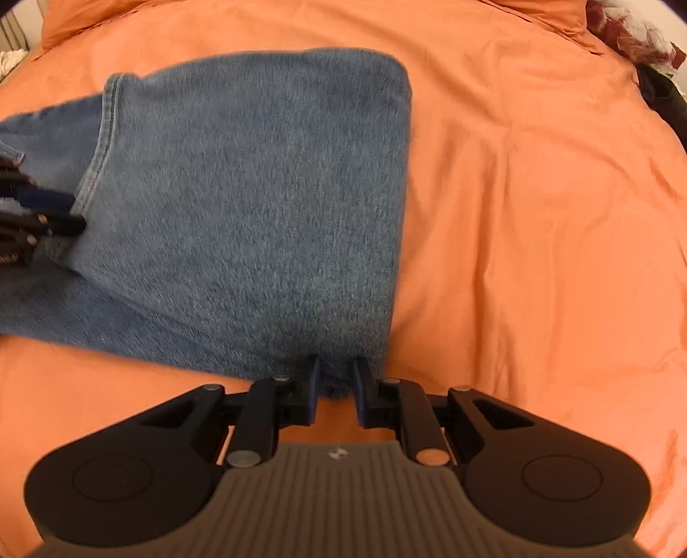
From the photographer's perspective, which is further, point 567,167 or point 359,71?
point 567,167

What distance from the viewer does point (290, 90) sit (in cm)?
16.5

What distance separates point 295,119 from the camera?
6.45 inches

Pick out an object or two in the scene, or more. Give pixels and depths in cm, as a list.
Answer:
- orange bed cover [536,214]: 20.6 cm

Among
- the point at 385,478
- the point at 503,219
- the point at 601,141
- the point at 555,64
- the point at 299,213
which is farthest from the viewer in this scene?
the point at 555,64

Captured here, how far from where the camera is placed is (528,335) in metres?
0.176

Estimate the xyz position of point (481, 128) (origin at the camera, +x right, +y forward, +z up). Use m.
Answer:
(0.119, 0.235, 0.144)

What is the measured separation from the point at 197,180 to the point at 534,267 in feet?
0.733

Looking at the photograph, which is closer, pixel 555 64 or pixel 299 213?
pixel 299 213

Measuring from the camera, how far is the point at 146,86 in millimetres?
175

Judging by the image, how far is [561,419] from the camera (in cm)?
16.0

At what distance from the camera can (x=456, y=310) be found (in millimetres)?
182

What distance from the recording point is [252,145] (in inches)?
6.41

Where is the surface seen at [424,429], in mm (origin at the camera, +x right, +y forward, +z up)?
(18, 68, -32)

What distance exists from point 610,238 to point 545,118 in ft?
0.488

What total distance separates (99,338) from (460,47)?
46.7 centimetres

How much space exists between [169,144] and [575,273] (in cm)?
30.0

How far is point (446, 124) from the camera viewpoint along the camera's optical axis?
23.6 centimetres
